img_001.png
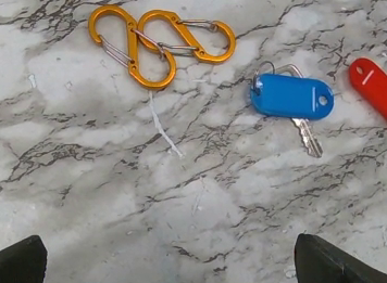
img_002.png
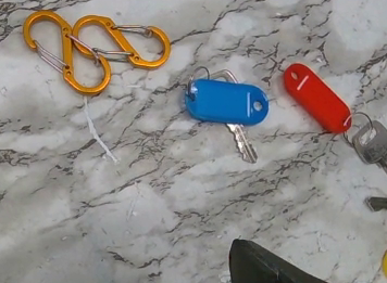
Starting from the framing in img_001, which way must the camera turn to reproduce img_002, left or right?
right
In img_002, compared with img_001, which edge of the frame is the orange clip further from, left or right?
right
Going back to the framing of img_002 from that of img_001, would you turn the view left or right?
right
